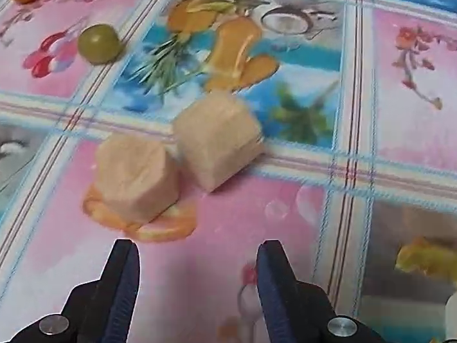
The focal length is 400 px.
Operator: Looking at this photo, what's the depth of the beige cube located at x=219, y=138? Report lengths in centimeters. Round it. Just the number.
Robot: 15
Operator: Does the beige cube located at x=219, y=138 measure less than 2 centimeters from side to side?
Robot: No
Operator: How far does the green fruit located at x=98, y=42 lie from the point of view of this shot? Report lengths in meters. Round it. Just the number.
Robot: 0.22
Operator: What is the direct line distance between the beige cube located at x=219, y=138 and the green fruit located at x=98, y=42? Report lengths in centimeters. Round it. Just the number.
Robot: 11
